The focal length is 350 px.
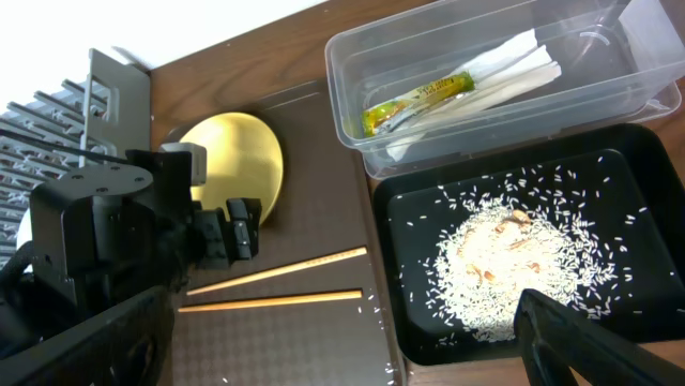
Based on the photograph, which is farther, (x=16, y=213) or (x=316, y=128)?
(x=16, y=213)

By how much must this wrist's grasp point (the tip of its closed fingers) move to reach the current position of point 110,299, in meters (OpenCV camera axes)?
(-0.161, 0.042, 0.149)

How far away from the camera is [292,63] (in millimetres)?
501

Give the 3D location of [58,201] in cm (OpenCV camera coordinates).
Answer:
(-17.2, 0.6, 21.1)

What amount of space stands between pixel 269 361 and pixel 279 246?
0.132m

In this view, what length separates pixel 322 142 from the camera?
45.0 centimetres

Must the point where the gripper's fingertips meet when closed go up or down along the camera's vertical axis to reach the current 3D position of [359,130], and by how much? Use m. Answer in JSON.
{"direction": "up", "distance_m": 0.101}

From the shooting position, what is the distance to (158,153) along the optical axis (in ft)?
1.074

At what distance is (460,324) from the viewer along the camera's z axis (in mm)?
350

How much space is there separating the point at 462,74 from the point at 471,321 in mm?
267

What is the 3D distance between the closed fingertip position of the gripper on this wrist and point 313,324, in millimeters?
320

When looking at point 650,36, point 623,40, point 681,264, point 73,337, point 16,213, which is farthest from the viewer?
point 16,213

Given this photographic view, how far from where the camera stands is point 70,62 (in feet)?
1.759

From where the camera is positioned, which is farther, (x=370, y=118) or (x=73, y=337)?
(x=370, y=118)

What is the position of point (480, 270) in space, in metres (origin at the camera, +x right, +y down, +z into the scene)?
(0.145, 0.082, 0.357)

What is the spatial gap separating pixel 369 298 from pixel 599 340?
0.328 metres

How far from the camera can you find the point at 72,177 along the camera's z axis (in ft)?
0.777

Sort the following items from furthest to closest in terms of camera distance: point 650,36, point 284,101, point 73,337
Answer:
1. point 284,101
2. point 650,36
3. point 73,337

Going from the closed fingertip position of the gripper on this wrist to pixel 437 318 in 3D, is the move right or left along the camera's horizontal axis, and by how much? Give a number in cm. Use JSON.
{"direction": "right", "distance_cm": 10.2}

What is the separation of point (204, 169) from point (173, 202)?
0.182 feet

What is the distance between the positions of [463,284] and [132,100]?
53.2 centimetres

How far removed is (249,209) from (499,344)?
0.284 m

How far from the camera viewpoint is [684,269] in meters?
0.311

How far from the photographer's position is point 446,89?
389 millimetres

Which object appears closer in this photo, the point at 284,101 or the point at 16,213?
the point at 284,101

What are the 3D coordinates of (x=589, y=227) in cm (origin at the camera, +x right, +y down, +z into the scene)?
(24.8, 3.6, 34.1)

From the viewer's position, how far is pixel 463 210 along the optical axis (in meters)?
0.379
